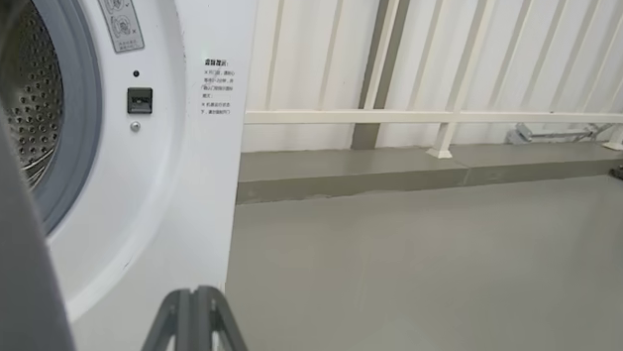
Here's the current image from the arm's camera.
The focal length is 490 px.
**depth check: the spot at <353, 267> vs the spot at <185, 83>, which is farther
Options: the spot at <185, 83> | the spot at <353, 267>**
the spot at <353, 267>

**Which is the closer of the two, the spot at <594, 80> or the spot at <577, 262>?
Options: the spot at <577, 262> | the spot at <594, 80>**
the spot at <577, 262>

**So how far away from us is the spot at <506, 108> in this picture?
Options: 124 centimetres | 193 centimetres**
193 centimetres

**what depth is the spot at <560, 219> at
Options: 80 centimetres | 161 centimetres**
161 centimetres

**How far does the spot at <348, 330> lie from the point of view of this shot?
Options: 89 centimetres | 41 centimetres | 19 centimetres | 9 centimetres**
89 centimetres

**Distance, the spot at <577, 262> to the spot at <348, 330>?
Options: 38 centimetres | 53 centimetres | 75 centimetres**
75 centimetres

